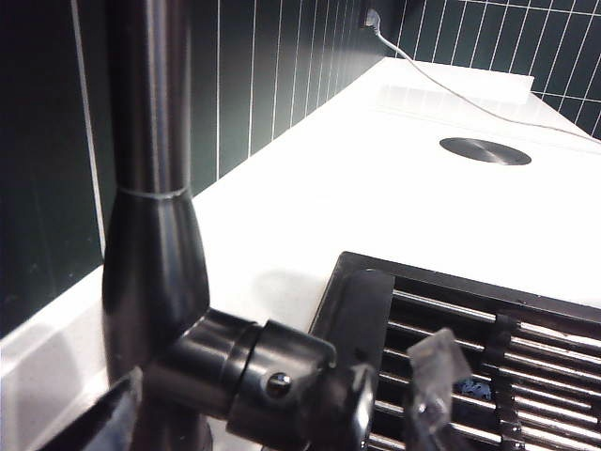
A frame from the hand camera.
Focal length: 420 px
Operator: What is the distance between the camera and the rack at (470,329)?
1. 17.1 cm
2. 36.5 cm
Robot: 2
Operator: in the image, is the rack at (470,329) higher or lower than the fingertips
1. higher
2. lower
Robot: 1
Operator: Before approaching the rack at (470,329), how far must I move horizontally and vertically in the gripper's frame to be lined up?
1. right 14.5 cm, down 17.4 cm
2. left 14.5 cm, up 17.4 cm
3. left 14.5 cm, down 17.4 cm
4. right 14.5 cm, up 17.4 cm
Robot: 1
